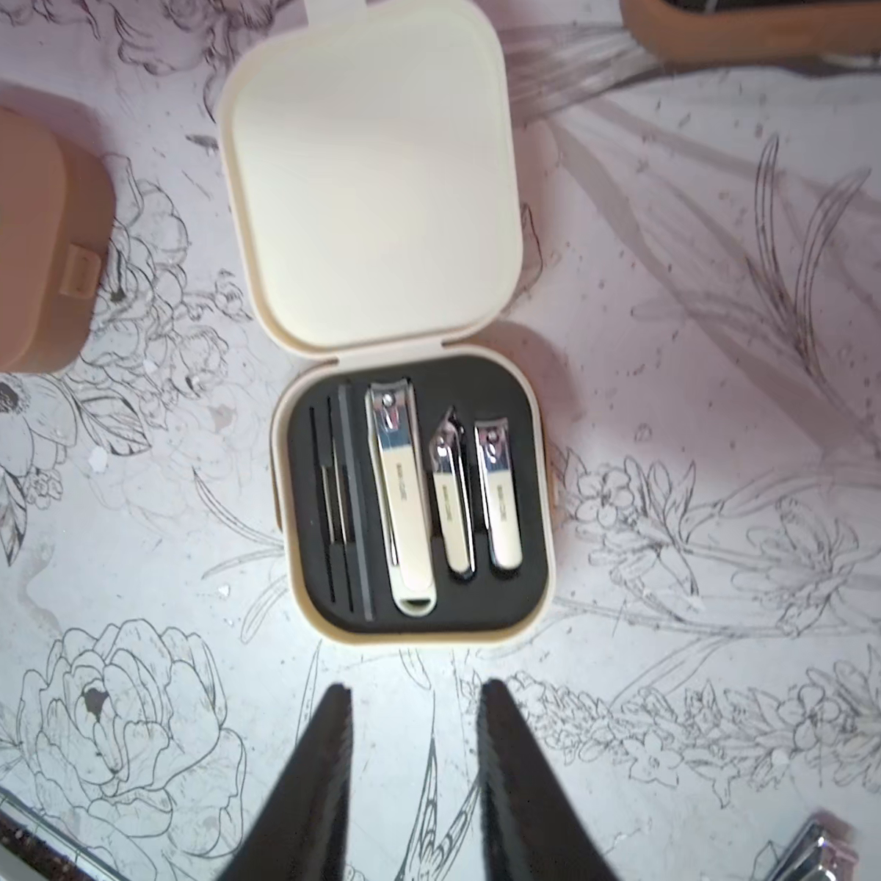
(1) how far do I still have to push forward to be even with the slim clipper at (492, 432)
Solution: 4.1 inches
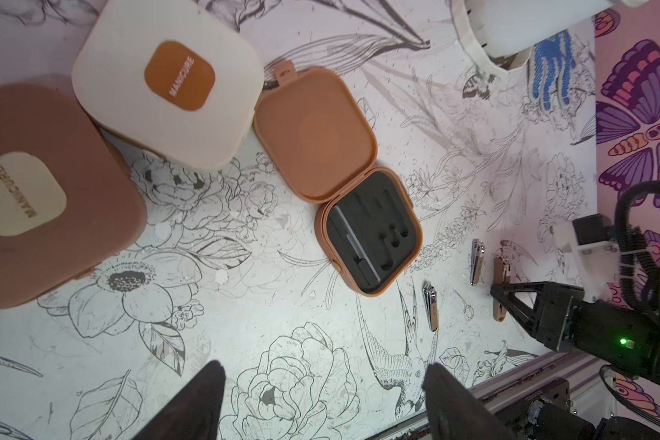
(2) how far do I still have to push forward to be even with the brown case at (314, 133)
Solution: 8.3 inches
